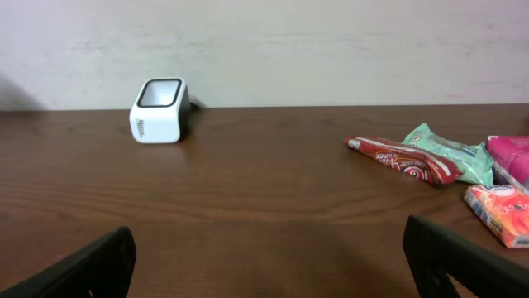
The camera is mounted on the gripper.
how far is the mint-green packet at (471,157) away from the gripper tips
Give it in m. Tell me briefly.
Answer:
Distance from the fingertips to the mint-green packet: 0.382 m.
By how much should the gripper move forward to bring its tips level with the red wrapper (m)? Answer in a sentence.
Answer:
Projected onto the approach axis, the distance from the fingertips to the red wrapper comes to 0.262 m.
So is the red wrapper left of the fingers, or right of them? Answer in a sentence.
Answer:
The lateral correction needed for the red wrapper is to the right.
